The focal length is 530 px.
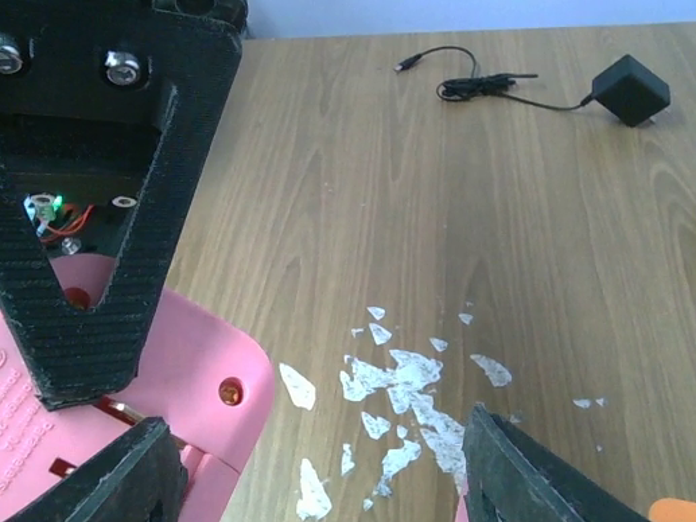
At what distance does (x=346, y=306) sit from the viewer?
36.4 cm

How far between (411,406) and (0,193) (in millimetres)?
265

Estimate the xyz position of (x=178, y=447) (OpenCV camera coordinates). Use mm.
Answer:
(-33, 36, 99)

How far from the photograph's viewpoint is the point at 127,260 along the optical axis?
97 mm

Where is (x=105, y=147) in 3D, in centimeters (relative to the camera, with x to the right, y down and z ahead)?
(-5.9, -2.8, 12.5)

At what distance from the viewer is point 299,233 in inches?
16.17

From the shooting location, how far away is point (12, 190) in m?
0.089

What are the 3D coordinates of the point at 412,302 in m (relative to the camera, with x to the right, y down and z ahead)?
(0.043, 0.028, 0.362)

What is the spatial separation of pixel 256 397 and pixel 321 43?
56.1 centimetres

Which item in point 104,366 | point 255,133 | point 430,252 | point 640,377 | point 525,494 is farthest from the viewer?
point 255,133

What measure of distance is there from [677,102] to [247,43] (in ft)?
1.463

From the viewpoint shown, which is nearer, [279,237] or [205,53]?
[205,53]

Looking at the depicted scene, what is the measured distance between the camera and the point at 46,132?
11.6cm

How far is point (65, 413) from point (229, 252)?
1.041 ft

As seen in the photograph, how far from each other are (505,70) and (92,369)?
0.528 meters

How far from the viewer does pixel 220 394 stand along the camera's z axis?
107 mm

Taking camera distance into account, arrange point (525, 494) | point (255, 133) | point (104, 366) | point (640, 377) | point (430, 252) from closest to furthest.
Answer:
point (525, 494), point (104, 366), point (640, 377), point (430, 252), point (255, 133)

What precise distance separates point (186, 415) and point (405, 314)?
0.265 m

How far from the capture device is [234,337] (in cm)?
11.1

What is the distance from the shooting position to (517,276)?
1.213ft

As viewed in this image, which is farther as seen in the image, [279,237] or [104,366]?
[279,237]

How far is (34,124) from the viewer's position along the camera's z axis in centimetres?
11.5
